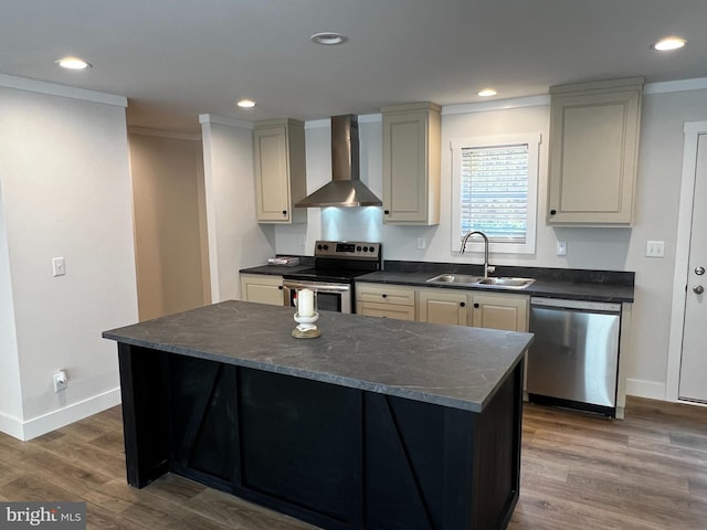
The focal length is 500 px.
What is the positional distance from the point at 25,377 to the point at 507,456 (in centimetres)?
300

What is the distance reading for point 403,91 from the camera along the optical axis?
3619 mm

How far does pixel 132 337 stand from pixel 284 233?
3008mm

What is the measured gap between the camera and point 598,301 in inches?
130

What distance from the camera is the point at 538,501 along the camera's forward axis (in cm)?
249

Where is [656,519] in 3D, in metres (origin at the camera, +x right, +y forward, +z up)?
(1.42, 2.33, -1.19)

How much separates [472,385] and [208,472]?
165 cm

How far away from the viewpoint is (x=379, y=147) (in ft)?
15.1

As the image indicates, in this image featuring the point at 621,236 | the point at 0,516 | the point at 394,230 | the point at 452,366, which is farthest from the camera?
the point at 394,230

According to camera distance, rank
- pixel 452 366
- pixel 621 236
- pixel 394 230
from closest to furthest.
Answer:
pixel 452 366 → pixel 621 236 → pixel 394 230

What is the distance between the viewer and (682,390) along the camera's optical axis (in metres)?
3.65

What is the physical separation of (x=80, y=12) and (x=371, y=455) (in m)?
2.22

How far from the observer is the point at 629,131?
336 centimetres

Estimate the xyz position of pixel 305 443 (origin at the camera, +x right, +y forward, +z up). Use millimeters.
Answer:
(-222, 2295, -824)

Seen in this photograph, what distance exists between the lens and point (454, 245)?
4.38 metres

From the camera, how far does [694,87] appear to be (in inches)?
134

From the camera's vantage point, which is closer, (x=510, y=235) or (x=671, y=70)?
(x=671, y=70)

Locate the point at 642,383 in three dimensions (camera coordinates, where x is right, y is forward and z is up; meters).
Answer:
(2.19, 3.77, -0.90)

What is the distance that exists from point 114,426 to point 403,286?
2.34 metres

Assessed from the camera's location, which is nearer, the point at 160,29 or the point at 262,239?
the point at 160,29

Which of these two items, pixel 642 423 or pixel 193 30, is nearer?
pixel 193 30

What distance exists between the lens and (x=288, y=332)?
247 cm

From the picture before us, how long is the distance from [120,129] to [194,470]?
8.26 feet
